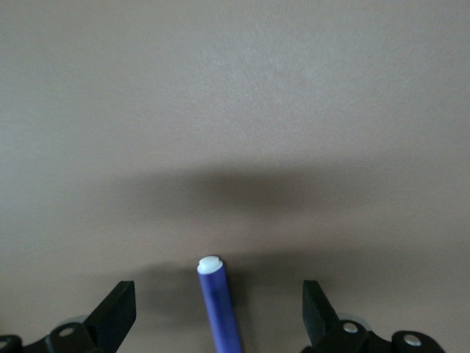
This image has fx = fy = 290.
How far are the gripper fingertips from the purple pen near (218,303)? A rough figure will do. roughly 0.01 metres
